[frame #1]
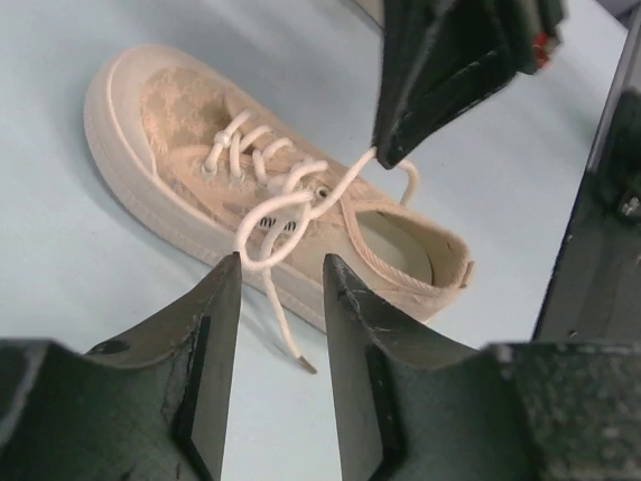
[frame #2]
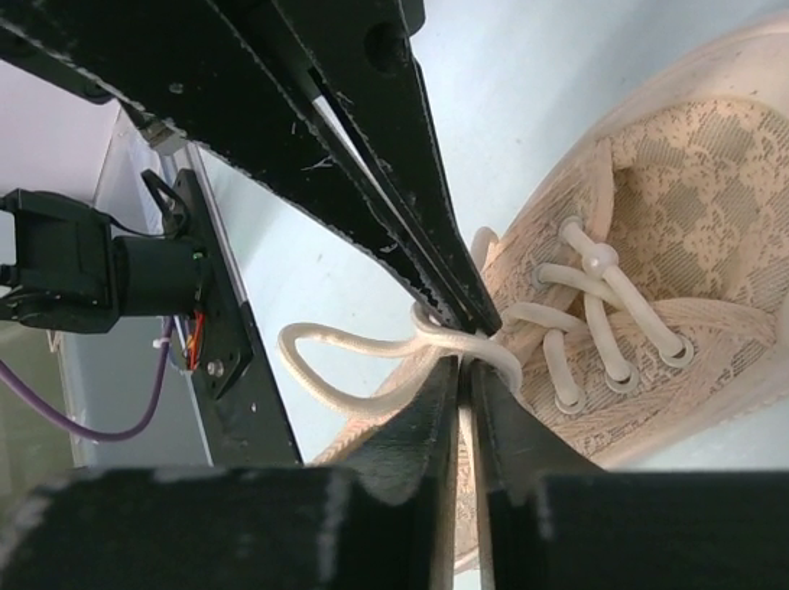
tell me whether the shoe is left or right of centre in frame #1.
left

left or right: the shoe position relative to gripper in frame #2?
right

